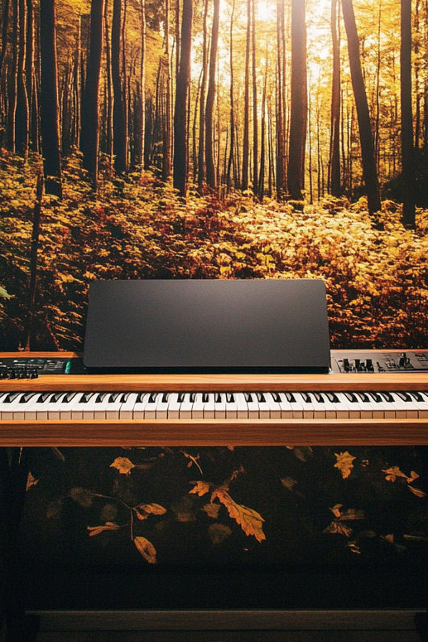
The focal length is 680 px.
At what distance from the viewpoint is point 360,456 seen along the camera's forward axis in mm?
2496

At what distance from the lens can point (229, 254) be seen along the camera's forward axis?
2458 millimetres

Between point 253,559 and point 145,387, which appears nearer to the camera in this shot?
point 145,387

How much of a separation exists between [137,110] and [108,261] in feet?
1.80

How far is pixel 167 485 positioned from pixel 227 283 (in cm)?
78

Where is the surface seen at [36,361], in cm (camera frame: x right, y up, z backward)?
(-57, -13, -220)

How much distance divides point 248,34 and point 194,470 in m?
1.57

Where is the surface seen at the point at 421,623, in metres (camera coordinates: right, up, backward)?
(0.71, -1.04, -2.43)

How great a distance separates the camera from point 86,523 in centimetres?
250

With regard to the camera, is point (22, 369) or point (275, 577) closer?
point (22, 369)

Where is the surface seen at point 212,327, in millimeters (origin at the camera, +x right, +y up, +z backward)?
(-6, -19, -2192)

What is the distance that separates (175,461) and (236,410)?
693mm

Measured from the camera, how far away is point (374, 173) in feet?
7.99

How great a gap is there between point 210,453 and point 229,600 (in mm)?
533

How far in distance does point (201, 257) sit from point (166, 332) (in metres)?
0.39

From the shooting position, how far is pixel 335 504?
2506 millimetres

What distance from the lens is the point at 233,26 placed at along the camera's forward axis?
2385 mm

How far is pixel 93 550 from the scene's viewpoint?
251 cm

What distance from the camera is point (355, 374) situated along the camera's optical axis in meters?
2.12

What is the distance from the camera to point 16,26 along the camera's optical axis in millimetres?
2363

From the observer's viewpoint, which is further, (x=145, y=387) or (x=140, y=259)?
(x=140, y=259)
